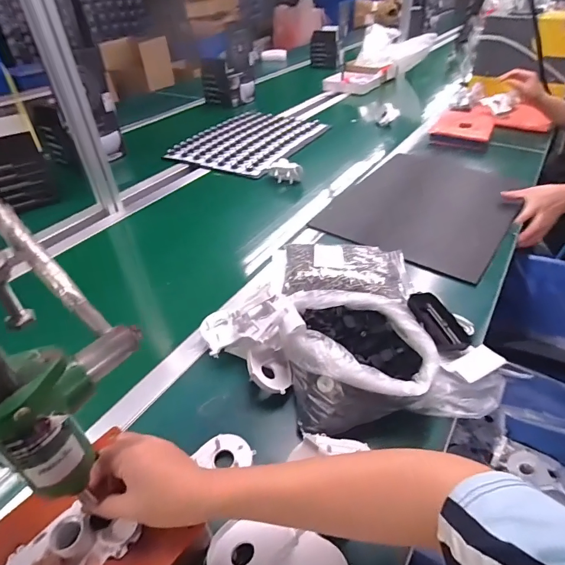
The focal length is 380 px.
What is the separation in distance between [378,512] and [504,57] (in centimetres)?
156.8

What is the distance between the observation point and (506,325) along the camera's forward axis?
112.9 cm

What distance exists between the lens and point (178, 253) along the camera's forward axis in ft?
3.56

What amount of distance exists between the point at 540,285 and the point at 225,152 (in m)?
0.96

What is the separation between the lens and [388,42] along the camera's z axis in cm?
172.5

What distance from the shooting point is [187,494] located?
316 millimetres

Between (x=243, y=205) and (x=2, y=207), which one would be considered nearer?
(x=2, y=207)

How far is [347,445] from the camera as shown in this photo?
0.44 metres

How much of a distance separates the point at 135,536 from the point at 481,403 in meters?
0.41

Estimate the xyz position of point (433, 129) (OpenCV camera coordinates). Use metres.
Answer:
(0.469, -0.476, 1.189)

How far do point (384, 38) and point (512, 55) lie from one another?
23.93 inches

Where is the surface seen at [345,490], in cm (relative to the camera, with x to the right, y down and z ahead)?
(5.5, 18.3, 33.6)

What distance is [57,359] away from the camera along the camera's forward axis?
24.7 centimetres

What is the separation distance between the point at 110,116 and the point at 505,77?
1181 millimetres

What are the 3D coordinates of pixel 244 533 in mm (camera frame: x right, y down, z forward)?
(-38, 249, 379)

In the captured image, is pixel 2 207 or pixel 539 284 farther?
pixel 539 284

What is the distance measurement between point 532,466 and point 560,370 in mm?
190

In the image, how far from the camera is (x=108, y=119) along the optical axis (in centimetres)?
109.3

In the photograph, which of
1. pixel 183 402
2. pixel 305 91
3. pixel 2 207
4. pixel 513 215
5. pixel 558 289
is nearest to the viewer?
pixel 2 207

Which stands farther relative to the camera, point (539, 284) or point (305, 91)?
point (305, 91)

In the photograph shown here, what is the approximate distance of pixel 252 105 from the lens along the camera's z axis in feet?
5.32

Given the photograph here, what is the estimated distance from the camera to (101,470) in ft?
1.07

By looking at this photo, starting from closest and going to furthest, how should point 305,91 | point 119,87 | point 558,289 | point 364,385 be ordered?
point 364,385, point 558,289, point 305,91, point 119,87
